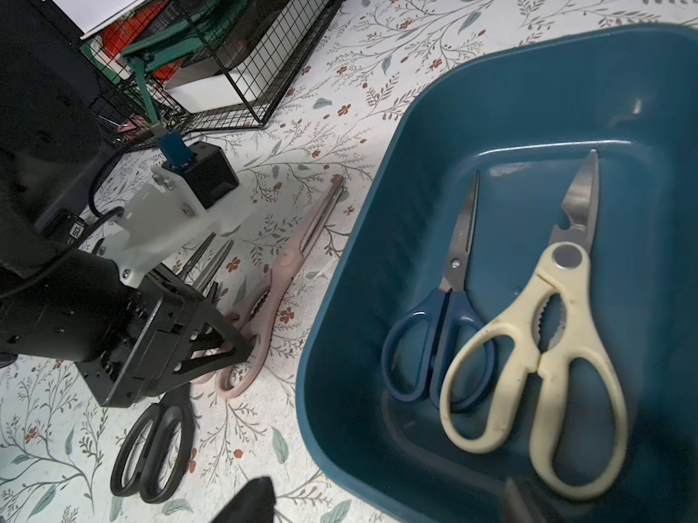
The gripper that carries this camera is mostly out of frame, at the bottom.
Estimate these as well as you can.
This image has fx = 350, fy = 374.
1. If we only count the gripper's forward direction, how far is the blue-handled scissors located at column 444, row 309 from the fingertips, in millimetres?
133
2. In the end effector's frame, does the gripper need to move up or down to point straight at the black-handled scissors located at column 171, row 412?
down
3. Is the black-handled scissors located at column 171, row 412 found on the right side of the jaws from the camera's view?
No.
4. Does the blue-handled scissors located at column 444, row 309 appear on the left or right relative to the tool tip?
right
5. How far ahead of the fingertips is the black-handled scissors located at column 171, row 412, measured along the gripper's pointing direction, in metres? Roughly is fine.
0.15
